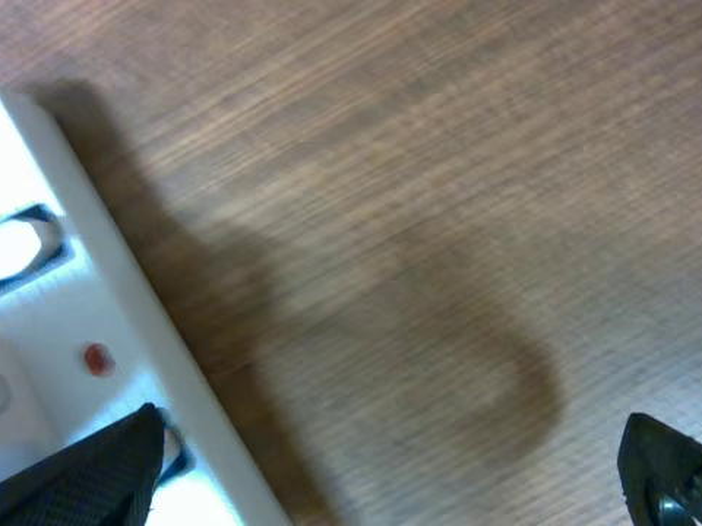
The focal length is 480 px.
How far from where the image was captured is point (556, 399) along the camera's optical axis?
0.111 m

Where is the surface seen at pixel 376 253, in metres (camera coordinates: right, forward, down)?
(0.007, 0.120, -0.002)

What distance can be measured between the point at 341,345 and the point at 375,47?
0.253 feet

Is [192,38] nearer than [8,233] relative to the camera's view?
No

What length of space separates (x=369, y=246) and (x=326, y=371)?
0.034 metres

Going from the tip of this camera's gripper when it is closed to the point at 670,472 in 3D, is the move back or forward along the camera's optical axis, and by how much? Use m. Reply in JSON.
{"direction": "back", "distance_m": 0.021}

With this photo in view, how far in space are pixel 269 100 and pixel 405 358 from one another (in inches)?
2.98

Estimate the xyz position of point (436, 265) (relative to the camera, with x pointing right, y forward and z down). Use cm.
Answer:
(2.2, 11.7, 0.1)

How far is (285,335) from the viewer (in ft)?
0.405

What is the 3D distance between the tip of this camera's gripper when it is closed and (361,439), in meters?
0.027

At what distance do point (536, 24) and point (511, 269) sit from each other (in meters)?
0.062

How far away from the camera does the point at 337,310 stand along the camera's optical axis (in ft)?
0.398

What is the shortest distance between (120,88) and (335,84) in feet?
0.194

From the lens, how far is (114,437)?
0.083 metres

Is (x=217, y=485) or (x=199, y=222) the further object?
(x=199, y=222)

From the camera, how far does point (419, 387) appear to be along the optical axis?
0.384ft

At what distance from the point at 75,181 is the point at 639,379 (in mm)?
148

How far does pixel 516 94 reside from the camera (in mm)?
115

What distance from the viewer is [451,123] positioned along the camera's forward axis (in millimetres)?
118

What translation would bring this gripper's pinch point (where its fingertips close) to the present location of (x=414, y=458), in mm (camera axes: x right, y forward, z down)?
(8, 22, 14)

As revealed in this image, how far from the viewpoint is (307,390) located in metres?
0.122

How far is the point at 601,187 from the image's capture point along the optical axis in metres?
0.111

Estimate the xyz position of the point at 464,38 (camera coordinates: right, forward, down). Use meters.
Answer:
(0.029, 0.118, -0.057)

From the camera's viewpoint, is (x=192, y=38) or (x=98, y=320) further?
(x=192, y=38)

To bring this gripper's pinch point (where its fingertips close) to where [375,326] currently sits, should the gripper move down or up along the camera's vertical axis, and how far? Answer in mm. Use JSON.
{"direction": "up", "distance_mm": 19}
